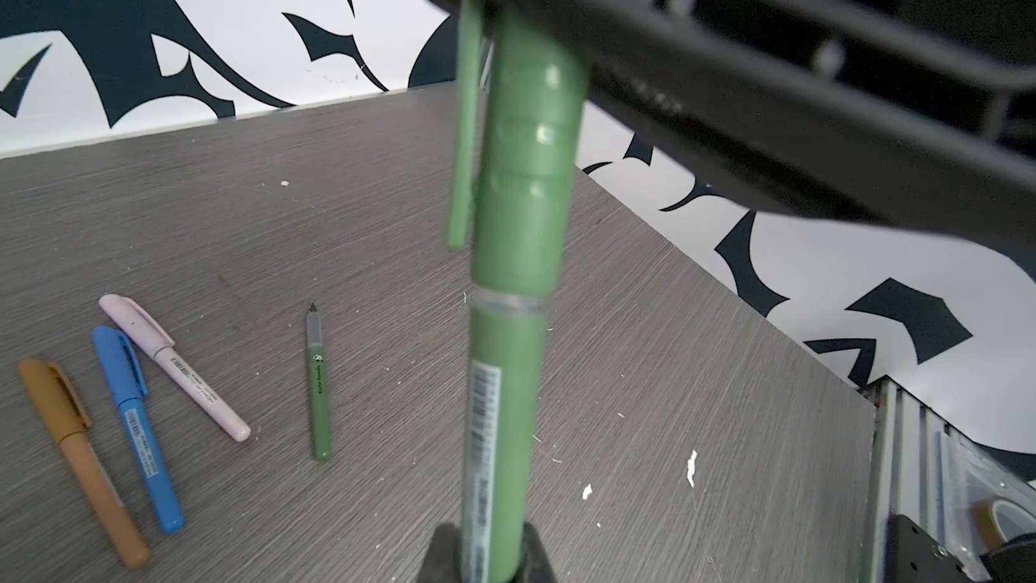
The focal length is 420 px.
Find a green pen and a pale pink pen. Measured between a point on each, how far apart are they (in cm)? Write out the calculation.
Green pen: at (316, 361), depth ≈ 31.6 cm
Pale pink pen: at (128, 314), depth ≈ 29.1 cm
Difference in the image plane ≈ 12.6 cm
Depth difference = 31.6 - 29.1 = 2.5 cm
Straight-line distance = √(difference in the image plane² + depth difference²) = √(12.6² + 2.5²) = 12.8 cm
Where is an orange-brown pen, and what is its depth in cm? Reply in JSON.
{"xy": [56, 400], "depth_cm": 25.0}
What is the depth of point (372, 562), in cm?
25.7
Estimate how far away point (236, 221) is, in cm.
38.4
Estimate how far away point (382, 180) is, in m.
0.485
